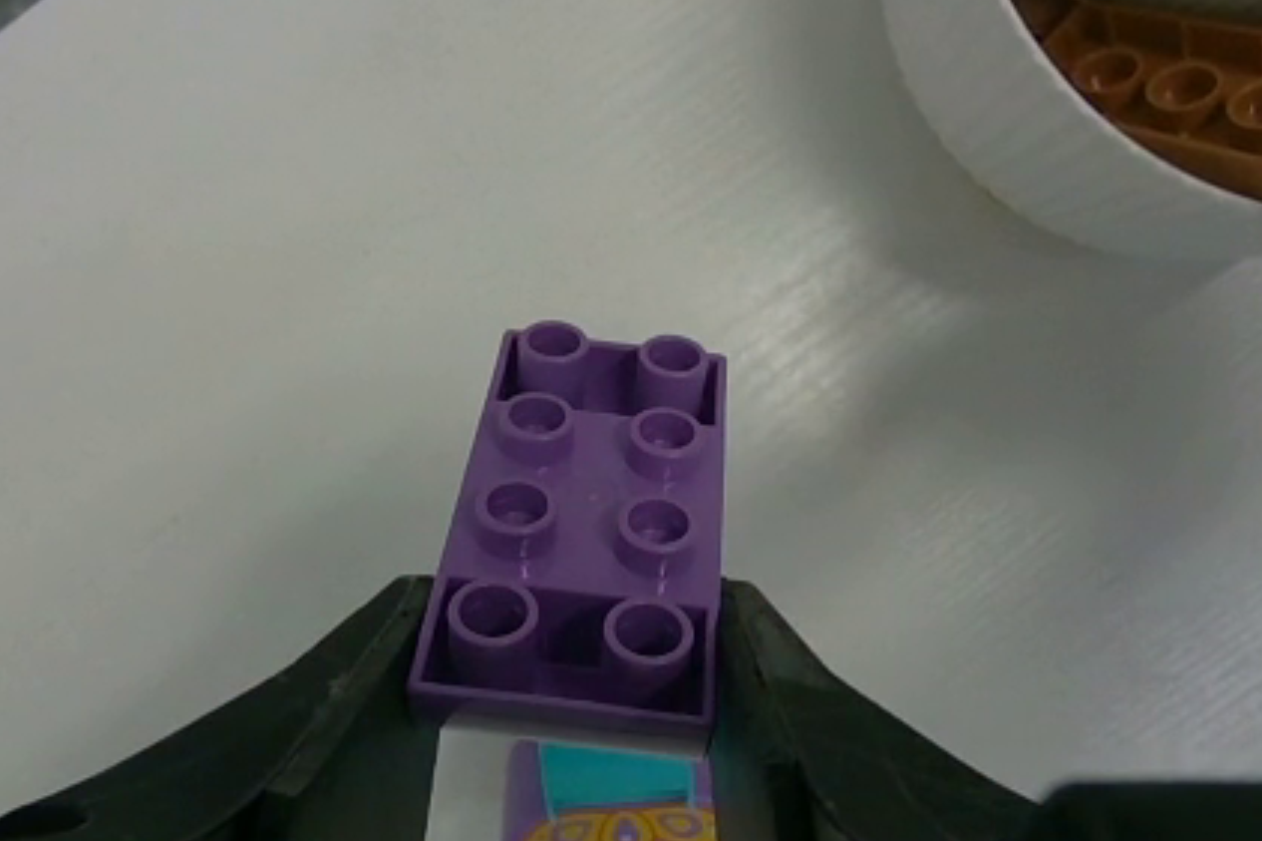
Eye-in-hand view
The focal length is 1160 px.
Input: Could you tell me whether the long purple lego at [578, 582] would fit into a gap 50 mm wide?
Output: yes
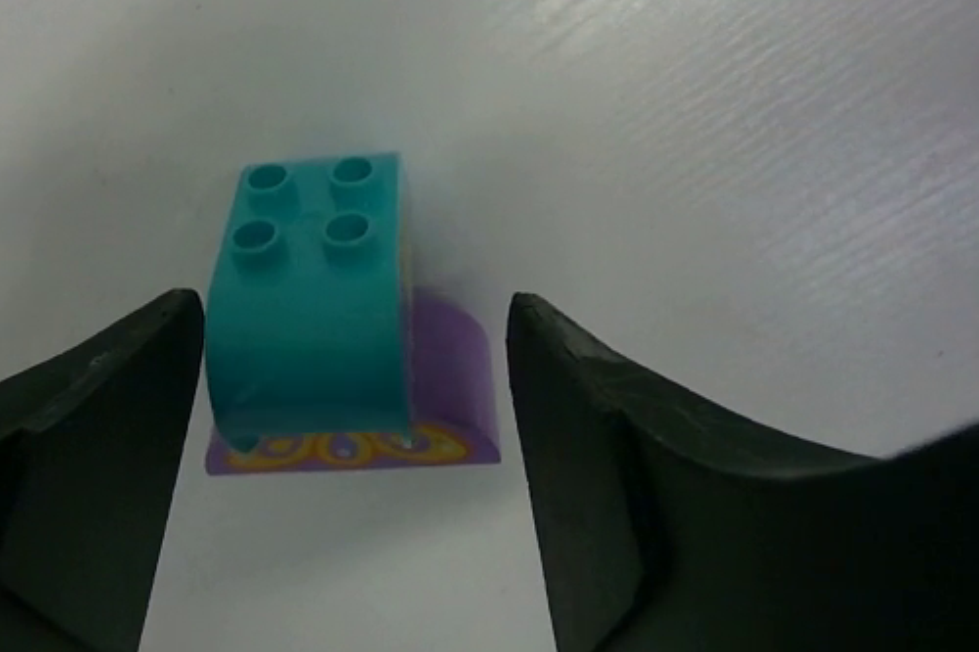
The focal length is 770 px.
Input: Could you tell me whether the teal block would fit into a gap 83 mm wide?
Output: yes
